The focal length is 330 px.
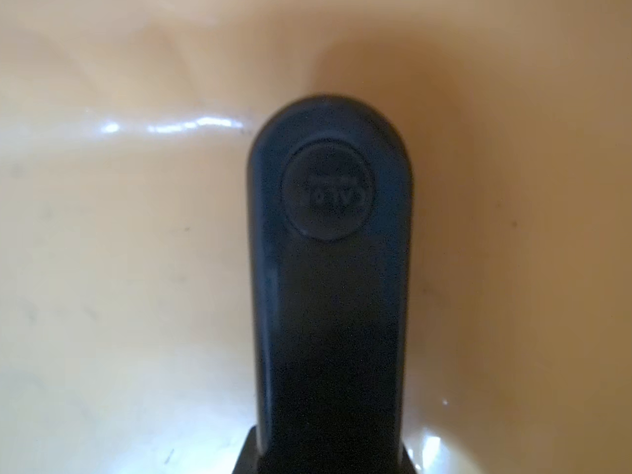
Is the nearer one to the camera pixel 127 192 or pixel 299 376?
pixel 299 376

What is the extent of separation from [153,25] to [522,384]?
130 millimetres

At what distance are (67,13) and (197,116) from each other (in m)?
0.03

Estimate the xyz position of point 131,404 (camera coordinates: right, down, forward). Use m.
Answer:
(-0.055, 0.047, 0.098)

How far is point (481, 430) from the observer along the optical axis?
0.316 ft

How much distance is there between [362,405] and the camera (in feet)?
0.22

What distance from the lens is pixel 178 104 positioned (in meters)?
0.08

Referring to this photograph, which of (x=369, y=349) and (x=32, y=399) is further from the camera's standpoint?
(x=32, y=399)

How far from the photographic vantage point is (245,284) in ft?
0.30

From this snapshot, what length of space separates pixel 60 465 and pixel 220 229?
0.09 meters

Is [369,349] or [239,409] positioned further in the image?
[239,409]

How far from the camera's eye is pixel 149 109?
0.08 metres

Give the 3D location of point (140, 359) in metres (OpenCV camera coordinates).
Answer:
(-0.051, 0.033, 0.096)

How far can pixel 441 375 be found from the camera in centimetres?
9.4

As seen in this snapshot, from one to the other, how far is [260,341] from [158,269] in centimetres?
4.2

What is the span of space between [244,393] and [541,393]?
0.09 m

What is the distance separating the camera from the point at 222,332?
9.4cm

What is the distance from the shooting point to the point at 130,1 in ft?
0.25

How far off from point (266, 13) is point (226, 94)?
0.02 m

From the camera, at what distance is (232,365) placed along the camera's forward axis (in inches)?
3.76

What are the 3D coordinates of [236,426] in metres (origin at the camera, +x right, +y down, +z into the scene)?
(-0.024, 0.054, 0.098)
